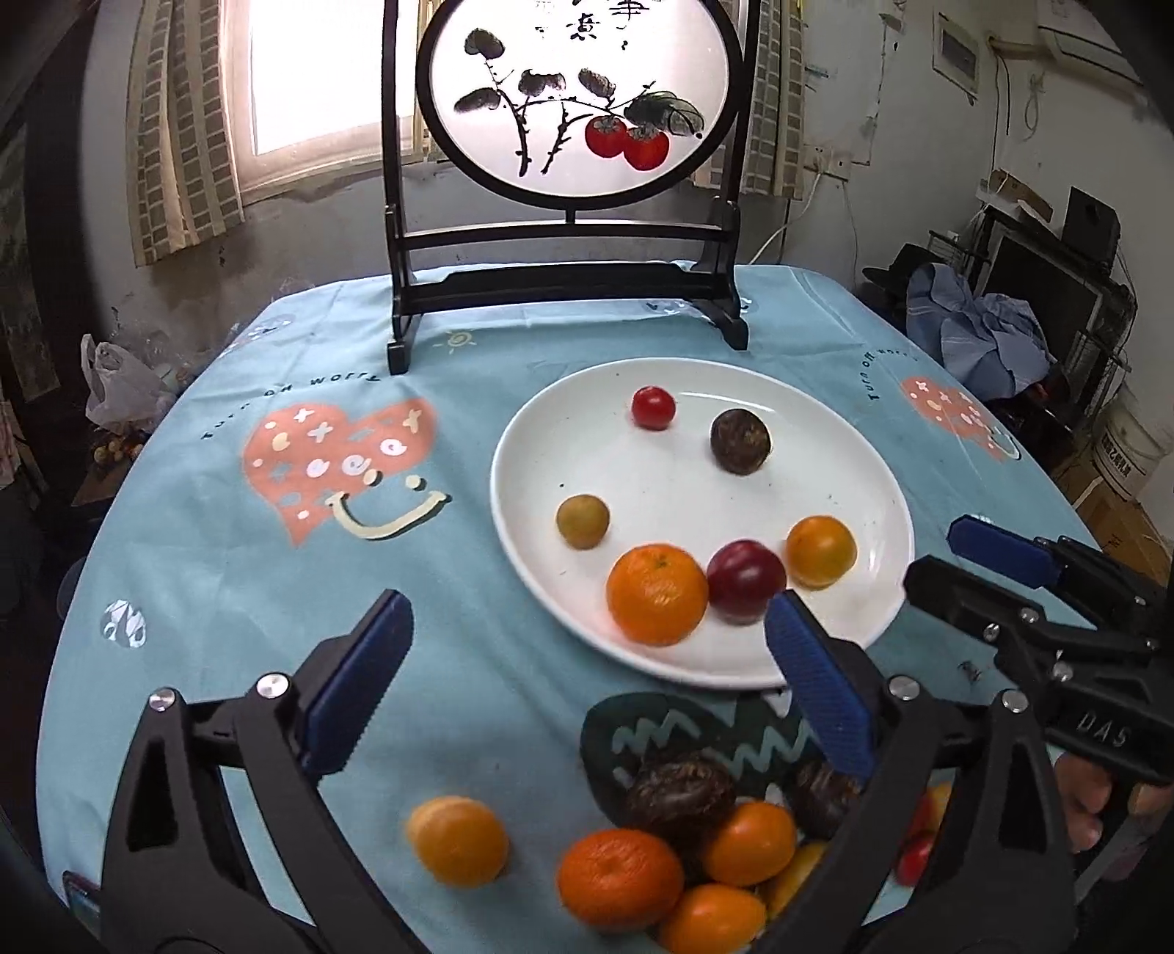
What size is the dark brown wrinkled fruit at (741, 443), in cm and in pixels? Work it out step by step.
Real size ~ 4.5 cm
Edge pixels: (725, 411), (754, 470)
Size in pixels = sqrt((754 - 725)**2 + (470 - 411)**2) = 66 px
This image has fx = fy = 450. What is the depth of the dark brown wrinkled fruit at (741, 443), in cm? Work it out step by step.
Depth = focal length * real size / size in pixels = 450 * 4.5 / 66 = 30.7 cm
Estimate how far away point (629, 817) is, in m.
0.132
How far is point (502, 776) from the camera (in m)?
0.154
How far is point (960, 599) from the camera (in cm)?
10.1
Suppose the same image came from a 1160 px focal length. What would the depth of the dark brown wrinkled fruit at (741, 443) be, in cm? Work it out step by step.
Depth = focal length * real size / size in pixels = 1160 * 4.5 / 66 = 79.1 cm
